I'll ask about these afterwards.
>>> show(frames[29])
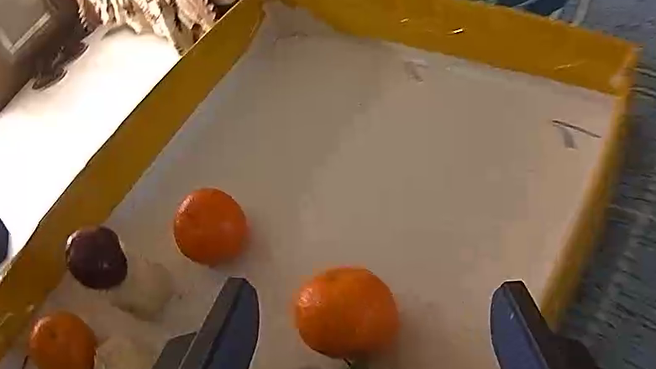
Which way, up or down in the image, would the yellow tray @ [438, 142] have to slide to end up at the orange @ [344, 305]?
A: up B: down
B
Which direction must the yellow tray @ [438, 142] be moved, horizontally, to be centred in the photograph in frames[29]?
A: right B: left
B
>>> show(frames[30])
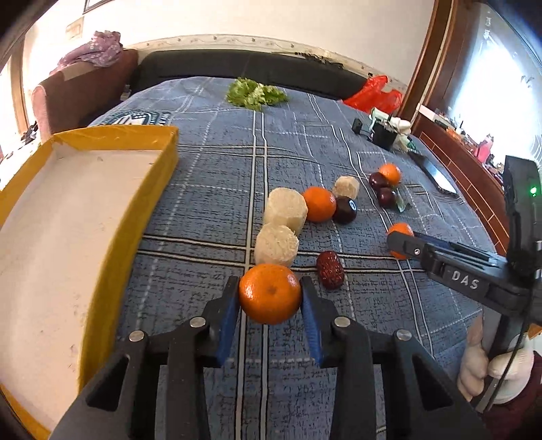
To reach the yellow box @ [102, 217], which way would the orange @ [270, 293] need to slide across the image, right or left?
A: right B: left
B
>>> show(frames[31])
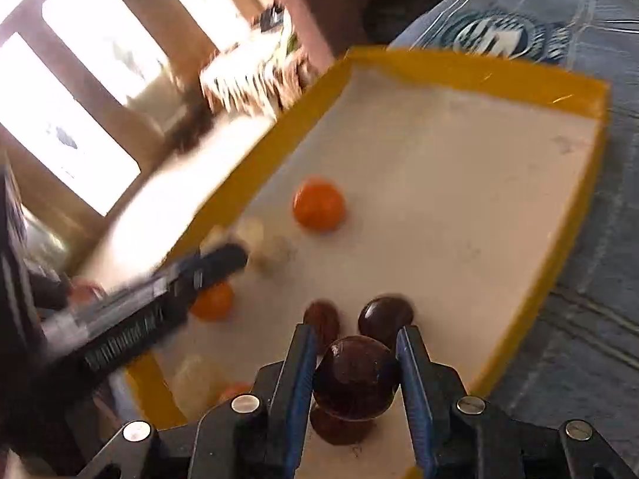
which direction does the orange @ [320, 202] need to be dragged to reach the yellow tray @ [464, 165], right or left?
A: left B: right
B
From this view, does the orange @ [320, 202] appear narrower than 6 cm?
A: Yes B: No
A
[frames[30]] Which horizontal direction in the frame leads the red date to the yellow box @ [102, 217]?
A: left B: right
A
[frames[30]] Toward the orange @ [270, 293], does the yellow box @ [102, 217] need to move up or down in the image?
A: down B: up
A
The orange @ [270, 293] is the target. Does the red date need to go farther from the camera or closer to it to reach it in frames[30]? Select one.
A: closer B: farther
A
